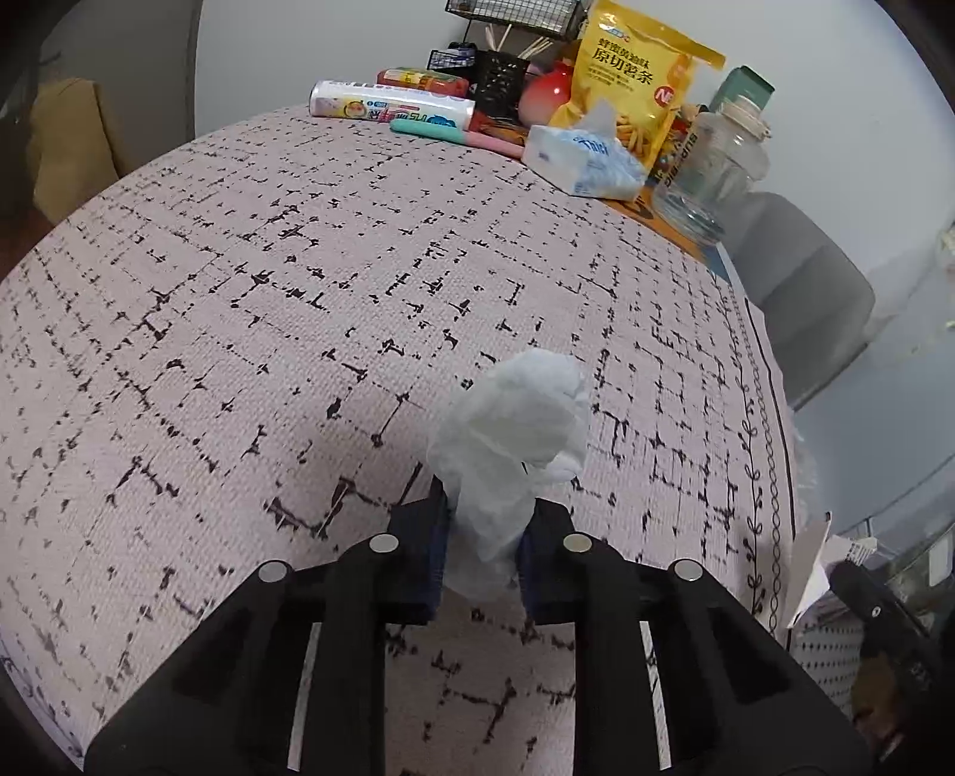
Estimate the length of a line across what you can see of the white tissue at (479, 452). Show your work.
True size ≈ 3.4 cm
Endpoints: (439, 426), (540, 491)
Size in pixels = sqrt((540 - 439)^2 + (491 - 426)^2) = 120 px
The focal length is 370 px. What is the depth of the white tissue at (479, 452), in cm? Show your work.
Depth = focal length * true size / size in pixels = 370 * 3.4 / 120 = 10.5 cm
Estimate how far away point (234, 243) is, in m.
0.176
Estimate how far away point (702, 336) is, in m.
0.260
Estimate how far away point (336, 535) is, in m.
0.111
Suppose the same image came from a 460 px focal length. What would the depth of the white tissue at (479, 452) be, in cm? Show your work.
Depth = focal length * true size / size in pixels = 460 * 3.4 / 120 = 13.0 cm
